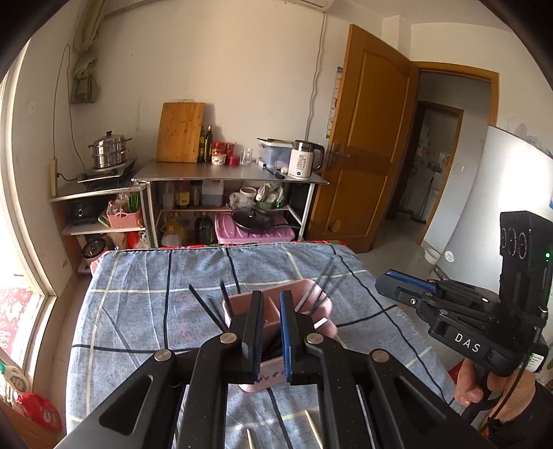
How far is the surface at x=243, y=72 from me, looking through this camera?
1152 mm
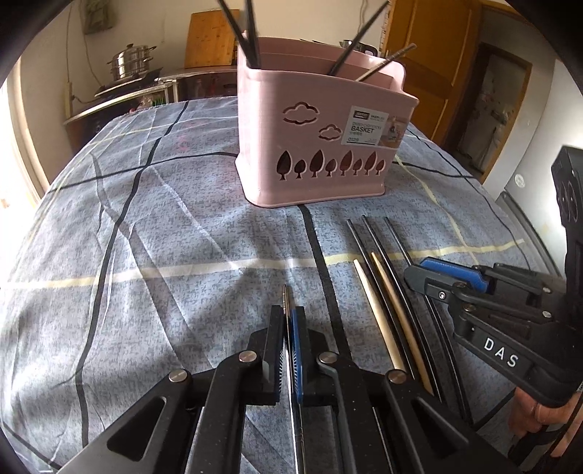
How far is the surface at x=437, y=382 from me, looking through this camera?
104 mm
